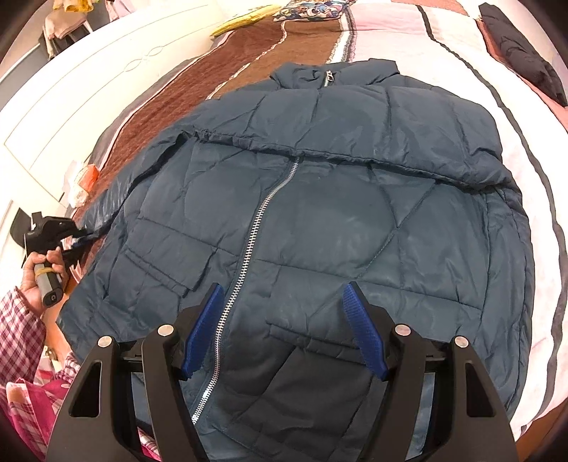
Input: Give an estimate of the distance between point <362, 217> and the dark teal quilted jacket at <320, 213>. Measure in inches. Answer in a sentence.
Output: The real-world distance between point <362, 217> and the dark teal quilted jacket at <320, 213> is approximately 1.4 inches.
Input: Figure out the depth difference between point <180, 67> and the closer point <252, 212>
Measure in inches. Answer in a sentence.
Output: The depth gap between point <252, 212> and the farther point <180, 67> is 19.8 inches.
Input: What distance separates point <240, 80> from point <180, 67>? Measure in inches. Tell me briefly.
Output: Between point <240, 80> and point <180, 67>, the distance is 19.5 inches.
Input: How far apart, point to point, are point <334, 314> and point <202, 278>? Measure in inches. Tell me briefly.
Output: distance from point <334, 314> to point <202, 278> is roughly 4.8 inches
